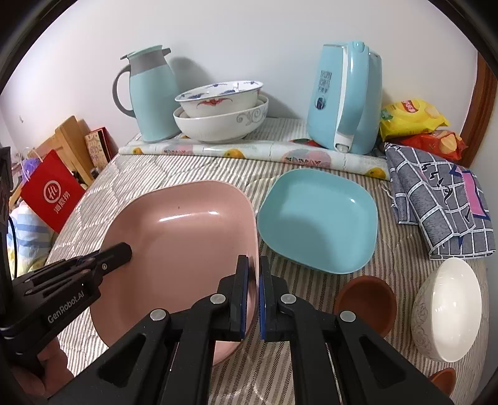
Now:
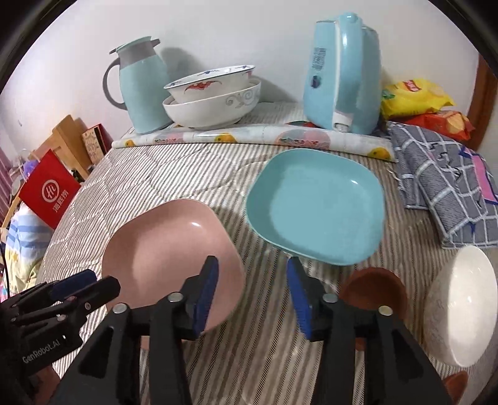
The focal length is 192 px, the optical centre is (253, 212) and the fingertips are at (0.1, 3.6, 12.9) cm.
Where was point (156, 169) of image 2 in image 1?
[166, 180]
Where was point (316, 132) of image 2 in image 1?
[319, 152]
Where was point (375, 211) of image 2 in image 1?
[370, 226]
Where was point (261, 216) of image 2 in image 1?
[270, 230]
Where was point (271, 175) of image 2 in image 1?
[279, 192]
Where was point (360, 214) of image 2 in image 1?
[356, 228]
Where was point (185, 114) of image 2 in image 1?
[196, 128]
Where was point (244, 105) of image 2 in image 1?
[253, 123]
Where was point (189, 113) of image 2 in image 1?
[200, 128]
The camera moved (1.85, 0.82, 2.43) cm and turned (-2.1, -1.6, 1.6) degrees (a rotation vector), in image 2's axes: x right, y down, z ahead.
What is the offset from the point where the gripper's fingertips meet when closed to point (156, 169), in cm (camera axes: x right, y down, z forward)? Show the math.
Same point in image 1: (166, 180)
Lens distortion: too large to triangulate
Depth by eye: about 29.7 cm
Right of the camera: about -16.7 cm
Down from the camera: about -7.4 cm
Offset = (right, down, depth) - fingertips = (-16.7, -7.4, 29.7) - (0.1, 3.6, 12.9) = (-16.8, -11.0, 16.8) cm
Would closing now pinch that exact spot? no
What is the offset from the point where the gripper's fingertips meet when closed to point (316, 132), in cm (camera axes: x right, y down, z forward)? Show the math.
Same point in image 1: (319, 152)
Lens distortion: too large to triangulate
Depth by eye: about 25.3 cm
Right of the camera: about 9.3 cm
Down from the camera: about -11.7 cm
Offset = (right, down, depth) - fingertips = (9.3, -11.7, 25.3) - (0.1, 3.6, 12.9) = (9.2, -15.3, 12.4) cm
Would closing now pinch that exact spot? no
